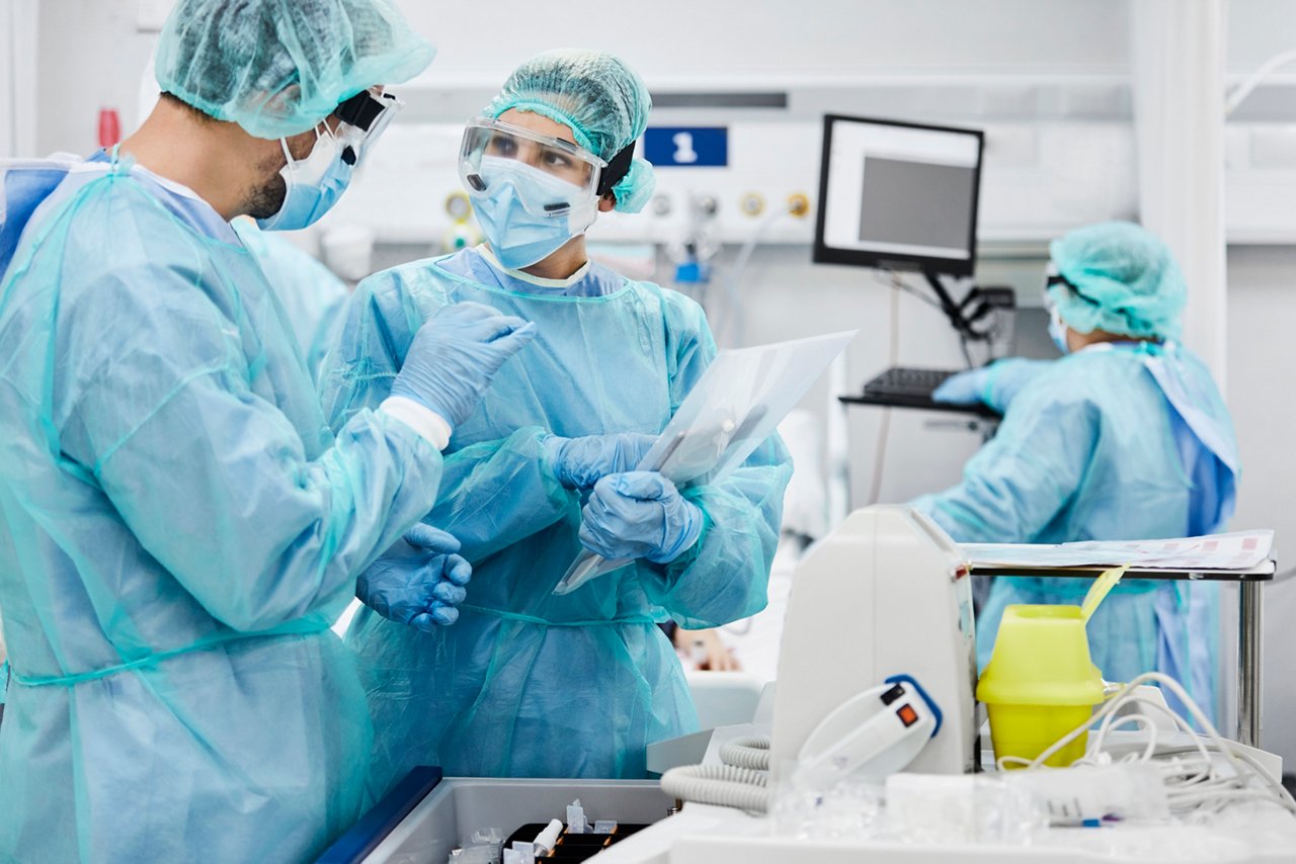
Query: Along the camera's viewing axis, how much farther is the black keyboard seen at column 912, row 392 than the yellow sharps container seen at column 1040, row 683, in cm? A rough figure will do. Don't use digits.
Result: Two hundred three centimetres
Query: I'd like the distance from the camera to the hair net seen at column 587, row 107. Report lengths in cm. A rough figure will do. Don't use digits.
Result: Two hundred eighty-six centimetres
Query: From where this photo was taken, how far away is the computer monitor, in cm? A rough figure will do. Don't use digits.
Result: Four hundred fifty-one centimetres
